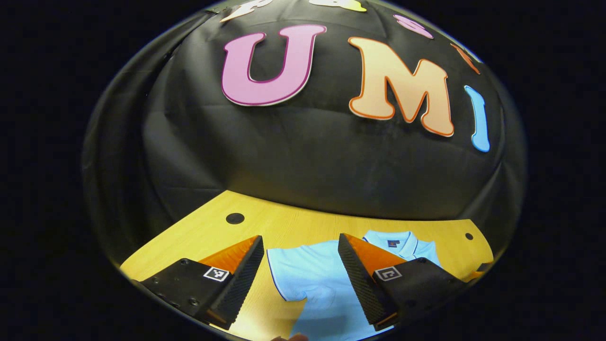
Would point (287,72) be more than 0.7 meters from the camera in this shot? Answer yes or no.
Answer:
no
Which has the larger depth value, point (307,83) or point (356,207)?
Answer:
Comparing point (356,207) and point (307,83), the more distant object is point (356,207).
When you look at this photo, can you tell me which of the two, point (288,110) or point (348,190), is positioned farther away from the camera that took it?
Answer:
Looking at point (288,110) and point (348,190), the one further back is point (348,190).
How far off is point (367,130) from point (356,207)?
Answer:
Measured point to point, point (356,207) and point (367,130) are 0.244 meters apart.
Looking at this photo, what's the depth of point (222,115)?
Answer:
The camera sees point (222,115) at a depth of 0.355 meters.
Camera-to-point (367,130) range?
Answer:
Point (367,130) appears at a camera distance of 0.315 meters.
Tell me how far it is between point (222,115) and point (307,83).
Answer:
Measured in 3D, the distance from point (222,115) to point (307,83) is 0.251 meters.
